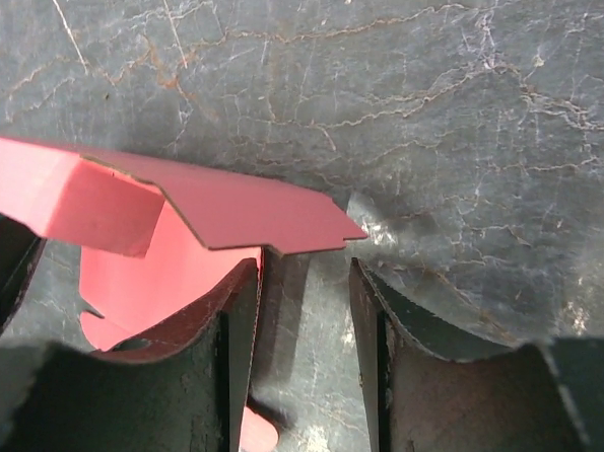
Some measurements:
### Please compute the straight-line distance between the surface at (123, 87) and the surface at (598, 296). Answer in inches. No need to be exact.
About 10 inches.

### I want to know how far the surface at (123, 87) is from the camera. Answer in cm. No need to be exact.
23 centimeters from the camera.

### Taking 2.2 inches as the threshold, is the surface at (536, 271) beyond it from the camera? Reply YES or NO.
YES

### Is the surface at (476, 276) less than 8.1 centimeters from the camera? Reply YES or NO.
NO

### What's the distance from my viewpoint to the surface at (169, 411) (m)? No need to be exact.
0.06 meters, roughly.

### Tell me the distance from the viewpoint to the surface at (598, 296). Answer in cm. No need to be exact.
Looks like 12 centimeters.

